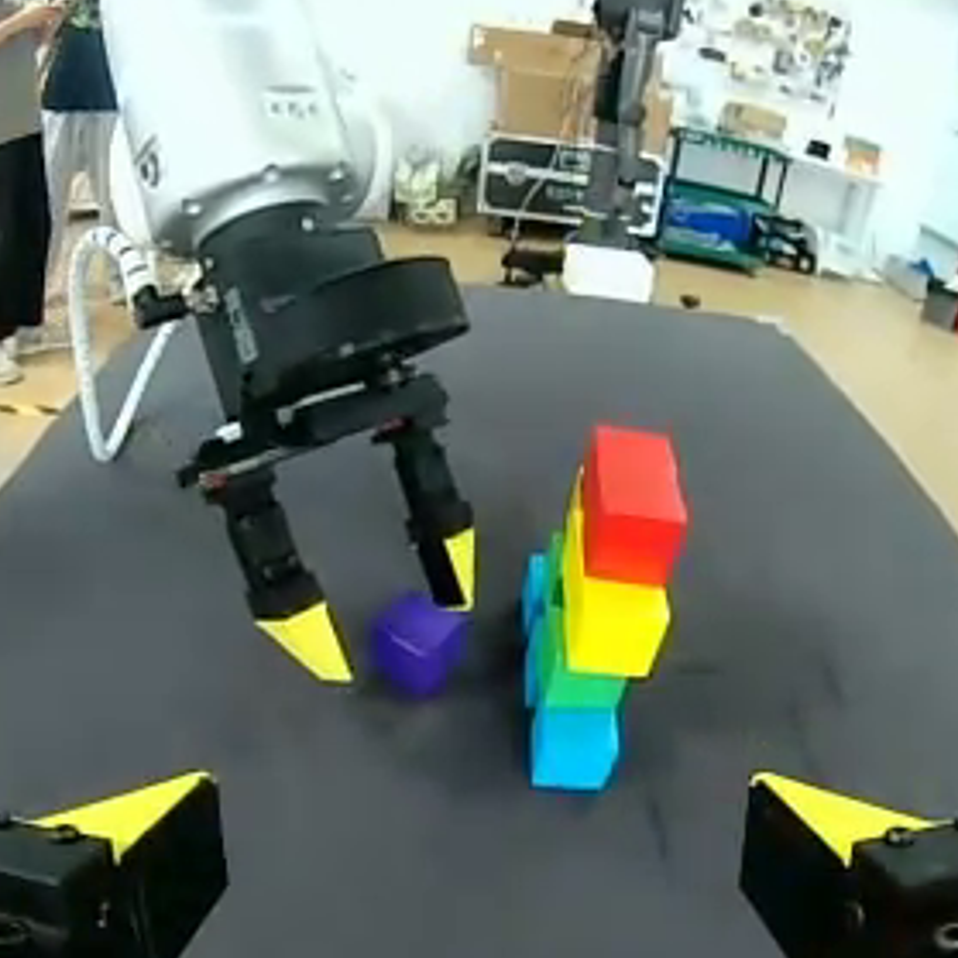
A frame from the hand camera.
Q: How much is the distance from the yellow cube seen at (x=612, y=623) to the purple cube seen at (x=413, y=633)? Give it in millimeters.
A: 97 mm
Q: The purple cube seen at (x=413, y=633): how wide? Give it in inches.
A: 1.5 in
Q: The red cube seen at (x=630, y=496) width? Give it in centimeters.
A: 3.4 cm
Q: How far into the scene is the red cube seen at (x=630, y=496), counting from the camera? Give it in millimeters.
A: 248 mm
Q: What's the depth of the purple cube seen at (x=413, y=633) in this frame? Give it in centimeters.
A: 30.6 cm
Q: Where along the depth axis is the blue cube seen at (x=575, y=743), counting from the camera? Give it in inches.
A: 10.8 in
